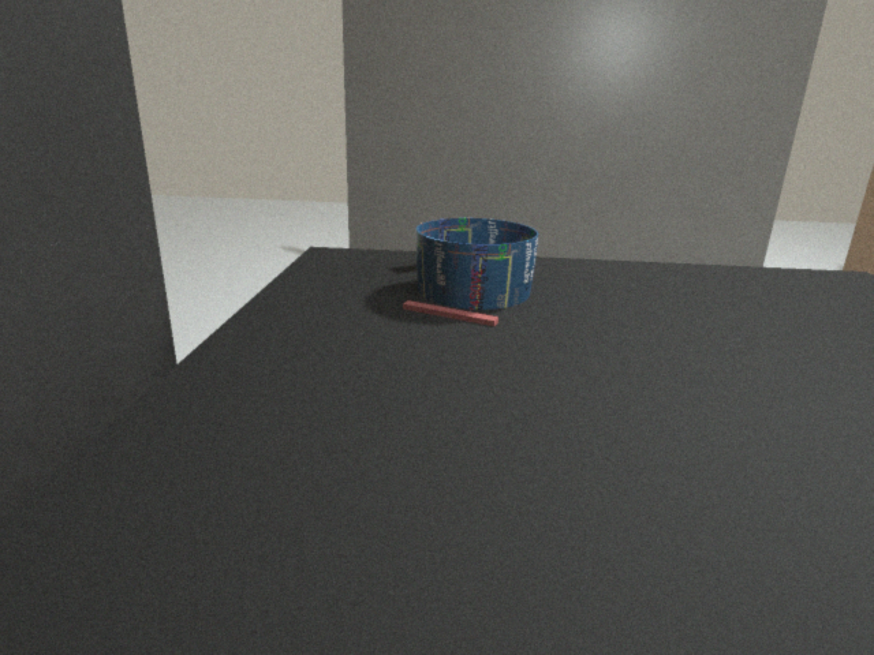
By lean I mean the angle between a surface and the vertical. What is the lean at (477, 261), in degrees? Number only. 2
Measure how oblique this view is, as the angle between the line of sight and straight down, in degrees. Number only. 68
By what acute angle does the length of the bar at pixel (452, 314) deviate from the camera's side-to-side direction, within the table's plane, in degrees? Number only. 25
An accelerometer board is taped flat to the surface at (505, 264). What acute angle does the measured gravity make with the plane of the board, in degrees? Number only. 2
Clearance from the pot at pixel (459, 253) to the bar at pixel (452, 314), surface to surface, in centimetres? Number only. 2
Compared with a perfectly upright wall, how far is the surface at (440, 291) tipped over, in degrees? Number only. 5
